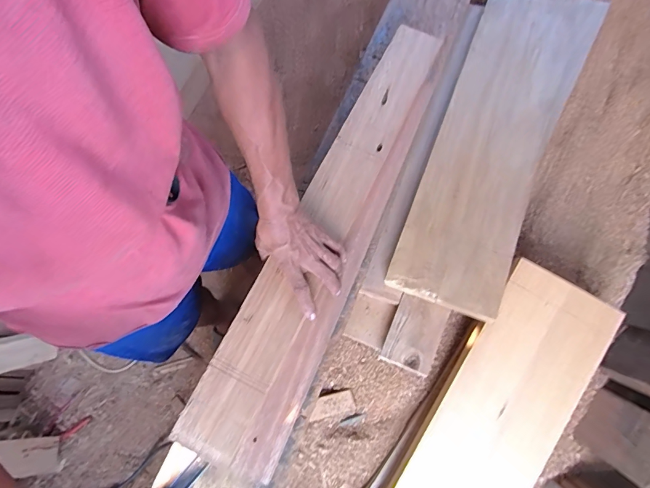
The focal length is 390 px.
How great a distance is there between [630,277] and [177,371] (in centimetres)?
121.4

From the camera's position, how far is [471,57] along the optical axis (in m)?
0.905

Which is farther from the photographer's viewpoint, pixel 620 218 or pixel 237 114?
pixel 620 218

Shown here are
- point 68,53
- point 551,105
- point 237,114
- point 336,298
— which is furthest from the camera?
point 551,105

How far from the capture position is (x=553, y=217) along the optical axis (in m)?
0.877

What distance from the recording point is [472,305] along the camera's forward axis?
66.5 cm

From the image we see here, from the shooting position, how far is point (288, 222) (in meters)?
0.552

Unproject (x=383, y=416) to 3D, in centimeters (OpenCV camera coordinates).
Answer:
(11.9, 35.3, 79.3)

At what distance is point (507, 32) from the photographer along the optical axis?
0.906 metres

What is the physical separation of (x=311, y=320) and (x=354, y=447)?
0.371 meters

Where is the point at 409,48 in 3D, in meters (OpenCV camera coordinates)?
(0.159, -0.366, 0.726)

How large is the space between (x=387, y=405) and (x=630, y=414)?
1.370 ft

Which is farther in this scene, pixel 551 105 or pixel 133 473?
pixel 133 473

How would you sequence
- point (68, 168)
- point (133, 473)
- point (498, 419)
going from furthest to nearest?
point (133, 473) → point (498, 419) → point (68, 168)

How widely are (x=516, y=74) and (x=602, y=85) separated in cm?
26.7

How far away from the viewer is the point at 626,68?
3.104 feet

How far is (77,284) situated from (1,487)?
211 millimetres

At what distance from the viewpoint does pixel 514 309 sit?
0.707 meters

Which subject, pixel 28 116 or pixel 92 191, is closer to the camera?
pixel 28 116

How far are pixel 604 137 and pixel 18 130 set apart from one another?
1086mm

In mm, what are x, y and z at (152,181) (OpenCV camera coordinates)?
(-165, -60, 371)

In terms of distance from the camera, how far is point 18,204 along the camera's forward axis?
0.837 ft

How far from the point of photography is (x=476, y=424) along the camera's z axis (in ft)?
2.234
